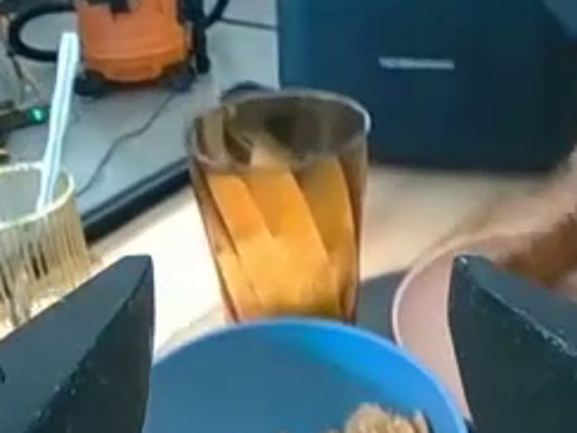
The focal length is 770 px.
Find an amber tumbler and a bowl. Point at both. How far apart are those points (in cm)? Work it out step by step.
Amber tumbler: pixel (277, 145), depth ≈ 41.2 cm
Bowl: pixel (270, 379), depth ≈ 37.3 cm
Offset across the image ≈ 11.4 cm
Depth offset = 41.2 - 37.3 = 3.9 cm
Distance = sqrt(offset across the image^2 + depth offset^2) = sqrt(11.4^2 + 3.9^2) = 12.0 cm
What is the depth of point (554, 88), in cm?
57.7
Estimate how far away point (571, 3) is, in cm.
38.9
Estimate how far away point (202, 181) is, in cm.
36.1
